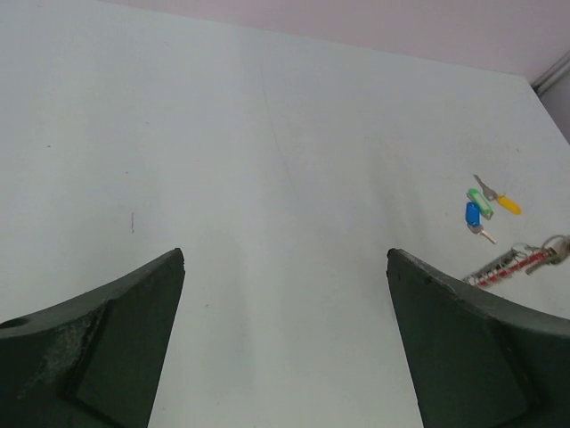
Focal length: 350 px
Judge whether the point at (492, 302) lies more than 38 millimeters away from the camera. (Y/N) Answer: Y
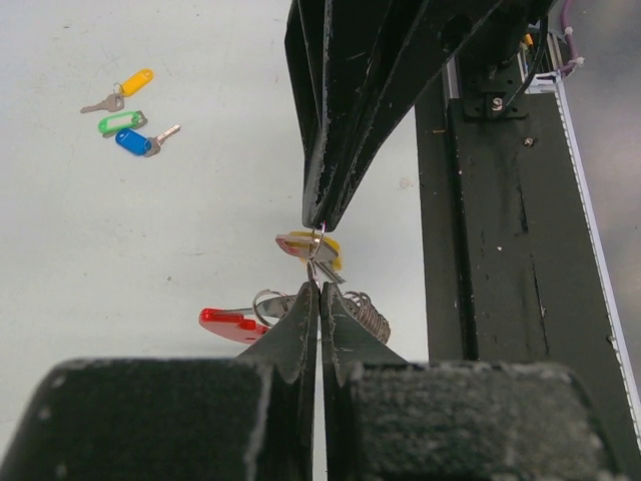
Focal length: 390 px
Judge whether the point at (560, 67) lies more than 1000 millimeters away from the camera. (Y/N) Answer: N
